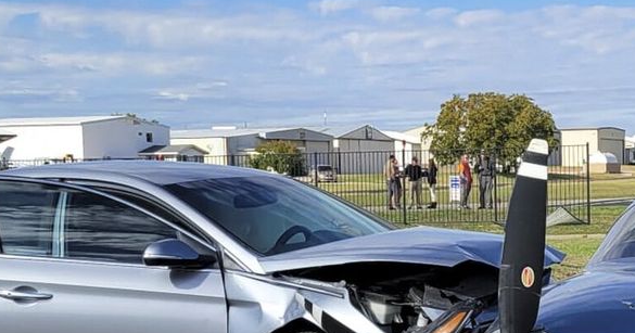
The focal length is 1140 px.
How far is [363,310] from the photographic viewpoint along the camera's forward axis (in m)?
6.39

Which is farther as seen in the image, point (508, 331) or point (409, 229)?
point (409, 229)

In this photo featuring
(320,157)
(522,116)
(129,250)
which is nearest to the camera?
(129,250)

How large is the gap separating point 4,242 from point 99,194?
0.71 m

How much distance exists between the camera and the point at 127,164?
8.33 m

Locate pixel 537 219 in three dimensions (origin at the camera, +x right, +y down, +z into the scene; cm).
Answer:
(105, 25, 538)

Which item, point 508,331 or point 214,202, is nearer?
point 508,331

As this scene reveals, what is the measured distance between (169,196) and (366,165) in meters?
22.0

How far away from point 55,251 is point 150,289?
0.85 m

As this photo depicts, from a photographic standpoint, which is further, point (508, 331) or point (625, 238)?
point (625, 238)

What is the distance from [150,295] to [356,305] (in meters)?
1.33

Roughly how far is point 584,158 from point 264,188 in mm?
22775

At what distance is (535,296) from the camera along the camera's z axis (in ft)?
17.5

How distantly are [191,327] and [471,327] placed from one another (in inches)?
67.9

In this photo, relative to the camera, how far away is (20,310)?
7313 millimetres

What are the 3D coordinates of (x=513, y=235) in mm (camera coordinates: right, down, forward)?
(947, 335, 5444)

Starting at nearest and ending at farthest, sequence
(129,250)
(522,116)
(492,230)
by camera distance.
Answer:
(129,250)
(492,230)
(522,116)

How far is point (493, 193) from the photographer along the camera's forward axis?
27.0m

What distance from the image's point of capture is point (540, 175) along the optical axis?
538cm

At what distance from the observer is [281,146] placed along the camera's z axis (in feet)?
168

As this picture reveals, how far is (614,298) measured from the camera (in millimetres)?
6070

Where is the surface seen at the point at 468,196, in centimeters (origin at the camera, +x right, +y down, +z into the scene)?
(375, 76, 2817)

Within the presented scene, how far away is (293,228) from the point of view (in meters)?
7.39
